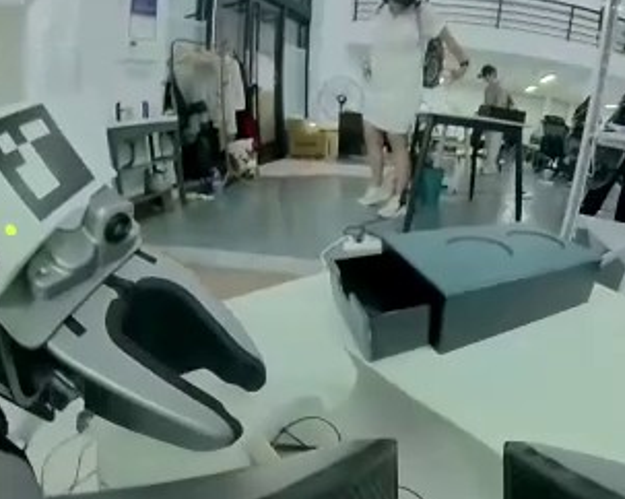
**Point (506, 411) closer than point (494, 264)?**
Yes

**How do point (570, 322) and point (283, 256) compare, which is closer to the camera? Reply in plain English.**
Of point (570, 322) and point (283, 256), the lower depth value goes to point (570, 322).

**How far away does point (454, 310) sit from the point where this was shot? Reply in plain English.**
Point (454, 310) is at a depth of 250 mm.

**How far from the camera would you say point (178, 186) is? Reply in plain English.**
In this image, the depth of point (178, 186) is roughly 3140 mm.

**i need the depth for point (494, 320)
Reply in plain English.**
Point (494, 320) sits 265 mm from the camera.

